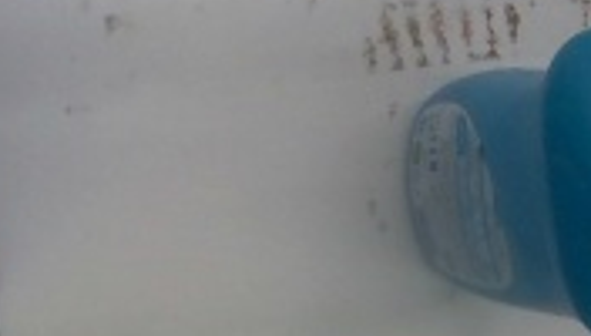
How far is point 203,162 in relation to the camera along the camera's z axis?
1.089ft

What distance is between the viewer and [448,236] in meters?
0.287

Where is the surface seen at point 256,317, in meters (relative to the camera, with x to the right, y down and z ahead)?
(-0.018, 0.070, 0.333)

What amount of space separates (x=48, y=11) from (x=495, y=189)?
0.694ft

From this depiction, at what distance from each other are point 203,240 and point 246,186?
1.25 inches

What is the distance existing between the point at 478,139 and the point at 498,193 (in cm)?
2.4

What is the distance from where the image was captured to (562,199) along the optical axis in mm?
185

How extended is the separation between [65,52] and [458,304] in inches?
8.44

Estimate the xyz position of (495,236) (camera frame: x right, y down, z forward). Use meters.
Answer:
(0.063, 0.022, 0.235)

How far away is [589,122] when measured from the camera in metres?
0.182

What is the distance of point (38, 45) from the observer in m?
0.325

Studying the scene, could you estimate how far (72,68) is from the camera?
32.7 cm

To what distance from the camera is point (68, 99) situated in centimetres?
32.6

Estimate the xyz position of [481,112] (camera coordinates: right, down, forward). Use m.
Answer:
(0.060, -0.017, 0.246)

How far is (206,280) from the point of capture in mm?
331

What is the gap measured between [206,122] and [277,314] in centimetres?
9.4

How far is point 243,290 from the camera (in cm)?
33.3

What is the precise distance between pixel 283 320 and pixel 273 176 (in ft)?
0.220
